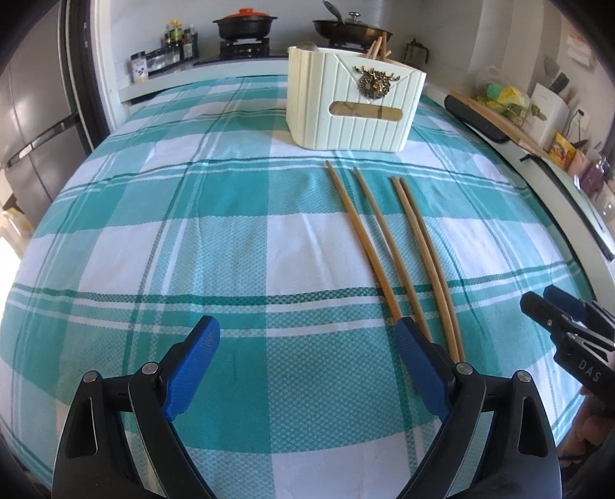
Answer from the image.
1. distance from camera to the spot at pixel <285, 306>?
5.9 inches
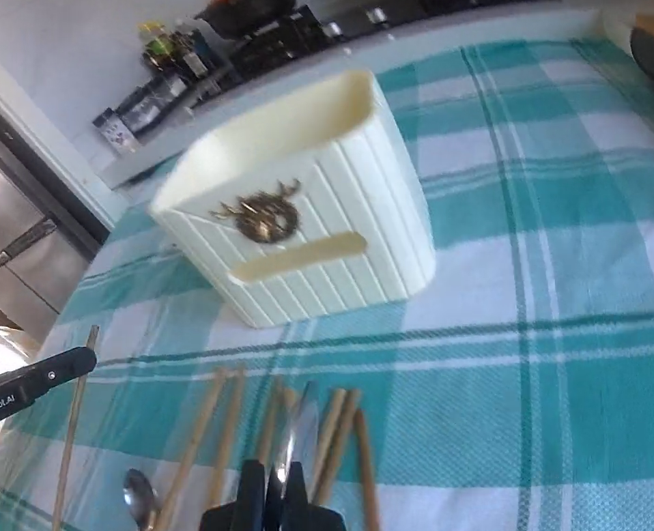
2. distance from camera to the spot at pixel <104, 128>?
32.6 inches
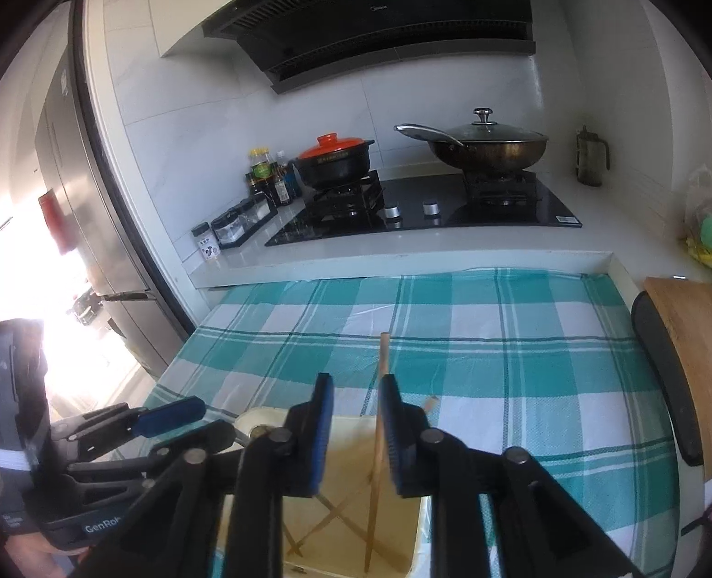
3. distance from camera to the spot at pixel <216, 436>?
4.9 inches
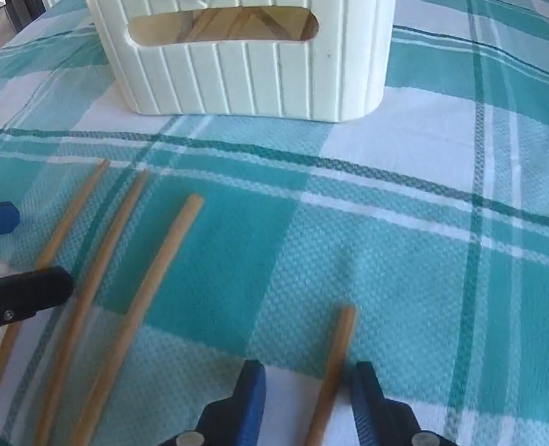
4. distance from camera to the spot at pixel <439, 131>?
7.1 inches
